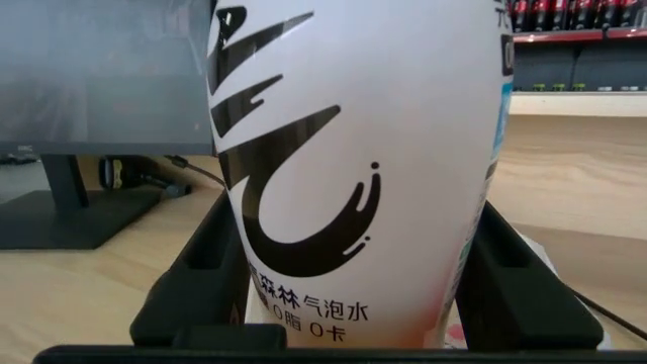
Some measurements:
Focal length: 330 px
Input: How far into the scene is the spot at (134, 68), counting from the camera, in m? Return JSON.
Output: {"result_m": 0.432}
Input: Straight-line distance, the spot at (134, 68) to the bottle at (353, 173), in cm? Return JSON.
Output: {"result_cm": 46.8}
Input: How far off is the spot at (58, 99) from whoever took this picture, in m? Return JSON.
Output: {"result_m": 0.438}
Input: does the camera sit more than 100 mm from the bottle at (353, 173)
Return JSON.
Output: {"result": false}
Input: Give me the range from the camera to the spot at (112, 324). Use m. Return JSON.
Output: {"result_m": 0.278}
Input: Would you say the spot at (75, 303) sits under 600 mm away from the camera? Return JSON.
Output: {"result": true}
